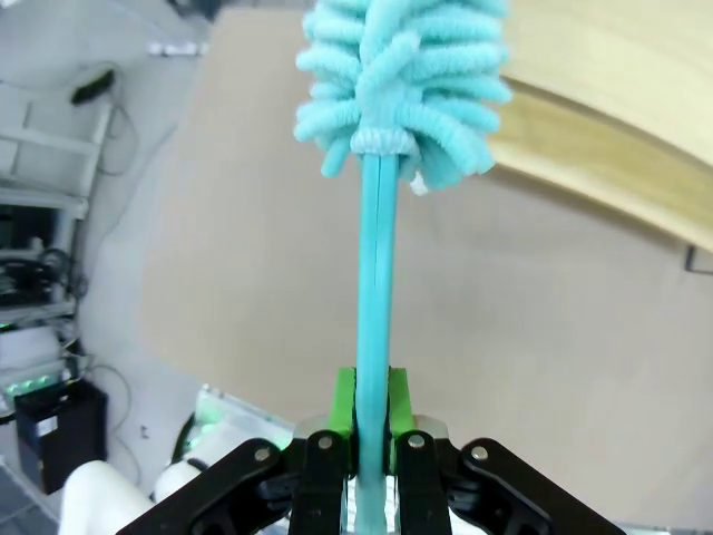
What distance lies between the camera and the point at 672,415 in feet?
1.462

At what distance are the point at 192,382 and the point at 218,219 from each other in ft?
4.228

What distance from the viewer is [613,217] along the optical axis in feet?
1.502

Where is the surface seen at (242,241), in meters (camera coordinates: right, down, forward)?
(-0.173, -0.049, 0.570)

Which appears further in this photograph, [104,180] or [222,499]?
[104,180]

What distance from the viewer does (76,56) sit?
1.781 meters

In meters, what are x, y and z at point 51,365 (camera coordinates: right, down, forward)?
(-1.671, 0.487, 1.692)

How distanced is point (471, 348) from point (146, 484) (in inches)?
81.59

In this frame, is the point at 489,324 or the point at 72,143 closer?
the point at 489,324

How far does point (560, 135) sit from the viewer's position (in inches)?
12.63

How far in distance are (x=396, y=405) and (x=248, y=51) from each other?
606 mm

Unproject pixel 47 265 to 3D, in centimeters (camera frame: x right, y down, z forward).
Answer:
(-151.4, -4.3, 153.6)

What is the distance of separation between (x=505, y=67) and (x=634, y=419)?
0.536 meters

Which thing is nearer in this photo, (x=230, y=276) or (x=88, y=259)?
(x=230, y=276)

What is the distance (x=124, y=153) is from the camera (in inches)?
65.72

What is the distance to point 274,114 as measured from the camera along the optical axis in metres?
0.546

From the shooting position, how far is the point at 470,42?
0.110 metres

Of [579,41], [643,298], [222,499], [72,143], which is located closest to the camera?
[222,499]

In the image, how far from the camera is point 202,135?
574 mm

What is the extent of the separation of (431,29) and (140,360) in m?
1.954

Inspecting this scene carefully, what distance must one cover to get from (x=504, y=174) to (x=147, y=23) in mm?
1696

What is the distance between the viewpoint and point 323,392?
558 mm

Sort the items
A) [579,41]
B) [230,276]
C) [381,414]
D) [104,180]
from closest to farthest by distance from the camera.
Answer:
[381,414]
[579,41]
[230,276]
[104,180]
